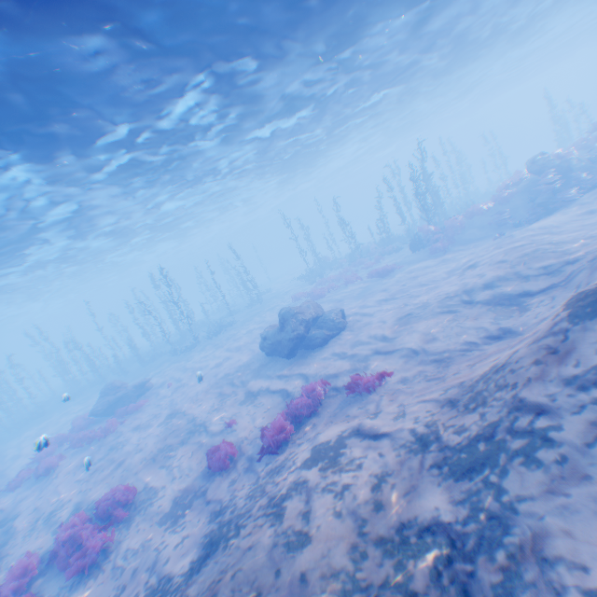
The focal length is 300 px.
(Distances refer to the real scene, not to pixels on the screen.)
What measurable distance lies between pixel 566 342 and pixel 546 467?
72.0 inches

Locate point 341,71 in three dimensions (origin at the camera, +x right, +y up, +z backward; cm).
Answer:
(242, 1265, -1662)

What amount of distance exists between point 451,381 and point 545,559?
4.14m

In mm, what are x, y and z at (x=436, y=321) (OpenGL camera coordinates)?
(5240, -870, -11367)

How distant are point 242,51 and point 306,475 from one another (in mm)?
14110

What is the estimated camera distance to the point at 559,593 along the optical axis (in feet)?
8.89

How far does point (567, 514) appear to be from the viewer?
3029mm

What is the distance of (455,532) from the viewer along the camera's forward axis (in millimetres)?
3613

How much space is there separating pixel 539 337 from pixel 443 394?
2.19 metres

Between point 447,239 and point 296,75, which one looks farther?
point 447,239

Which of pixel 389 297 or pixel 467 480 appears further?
pixel 389 297

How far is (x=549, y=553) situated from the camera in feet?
9.57

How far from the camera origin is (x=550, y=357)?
4258mm

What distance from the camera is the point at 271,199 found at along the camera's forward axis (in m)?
52.7

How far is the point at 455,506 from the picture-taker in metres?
3.84

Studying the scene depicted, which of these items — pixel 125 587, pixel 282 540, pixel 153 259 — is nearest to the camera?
pixel 282 540

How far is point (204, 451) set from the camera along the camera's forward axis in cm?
1115

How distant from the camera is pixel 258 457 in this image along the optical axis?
8945mm

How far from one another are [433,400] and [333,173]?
57.6 metres

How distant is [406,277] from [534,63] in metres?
45.3

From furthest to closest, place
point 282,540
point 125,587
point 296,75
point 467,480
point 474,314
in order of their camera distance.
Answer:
point 296,75 > point 474,314 > point 125,587 > point 282,540 > point 467,480

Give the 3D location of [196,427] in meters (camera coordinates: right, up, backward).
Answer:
(-4.51, -5.70, -13.18)

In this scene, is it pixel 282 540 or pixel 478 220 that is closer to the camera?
pixel 282 540
